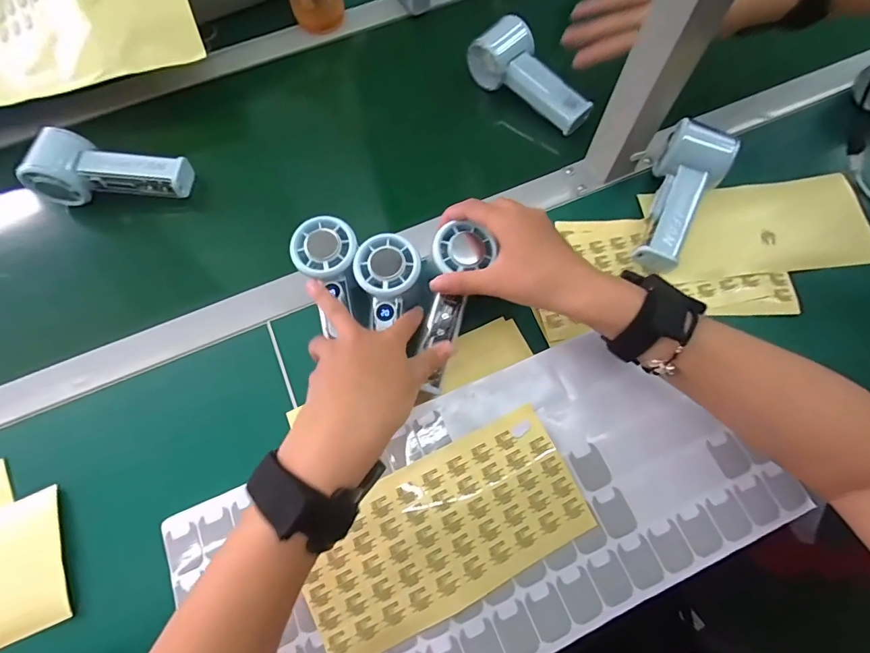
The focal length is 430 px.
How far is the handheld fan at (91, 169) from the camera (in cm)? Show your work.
Endpoints: (23, 158), (189, 196)
Physical size ≈ 18.1 cm
Size in the image = sqrt((189 - 23)^2 + (196 - 158)^2) = 170 px
Distance = focal length * physical size / size in the image = 430 * 18.1 / 170 = 45.8 cm
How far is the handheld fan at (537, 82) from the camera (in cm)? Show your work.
Endpoints: (483, 32), (569, 135)
Physical size ≈ 15.2 cm
Size in the image = sqrt((569 - 483)^2 + (135 - 32)^2) = 134 px
Distance = focal length * physical size / size in the image = 430 * 15.2 / 134 = 48.8 cm
